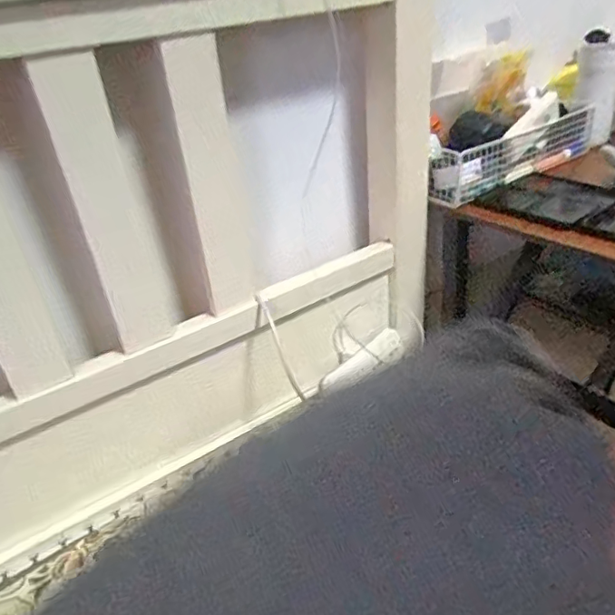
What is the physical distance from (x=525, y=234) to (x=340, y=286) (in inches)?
11.18

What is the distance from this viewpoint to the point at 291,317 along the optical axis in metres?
0.83

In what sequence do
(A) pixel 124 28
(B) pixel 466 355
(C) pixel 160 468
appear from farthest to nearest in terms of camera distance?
(B) pixel 466 355 > (C) pixel 160 468 > (A) pixel 124 28

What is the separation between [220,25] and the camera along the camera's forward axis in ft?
1.91

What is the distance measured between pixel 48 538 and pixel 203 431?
0.818 feet

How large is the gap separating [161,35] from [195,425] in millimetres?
532

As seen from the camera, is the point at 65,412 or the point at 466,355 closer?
the point at 65,412

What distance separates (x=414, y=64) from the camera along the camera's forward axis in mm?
759

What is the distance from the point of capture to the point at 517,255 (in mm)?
838

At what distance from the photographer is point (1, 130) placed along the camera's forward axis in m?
0.59

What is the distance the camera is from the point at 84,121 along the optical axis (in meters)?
0.69

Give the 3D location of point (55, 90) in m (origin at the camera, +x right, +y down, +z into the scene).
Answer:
(-0.276, -0.238, 0.595)

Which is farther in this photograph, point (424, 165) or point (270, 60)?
point (424, 165)

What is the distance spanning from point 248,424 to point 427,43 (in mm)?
632

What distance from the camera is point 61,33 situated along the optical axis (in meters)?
0.52

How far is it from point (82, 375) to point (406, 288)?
1.725 feet

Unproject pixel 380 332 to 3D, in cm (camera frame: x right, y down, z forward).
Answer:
(12.5, 4.3, 92.7)

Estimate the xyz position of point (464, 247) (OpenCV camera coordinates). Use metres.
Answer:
(0.251, -0.096, 0.867)

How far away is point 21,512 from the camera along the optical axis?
70.8cm

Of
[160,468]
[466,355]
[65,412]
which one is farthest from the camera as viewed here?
[466,355]

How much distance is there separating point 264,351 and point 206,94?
37.8cm

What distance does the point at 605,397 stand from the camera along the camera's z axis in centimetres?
77.4

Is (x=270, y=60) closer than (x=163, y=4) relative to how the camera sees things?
No
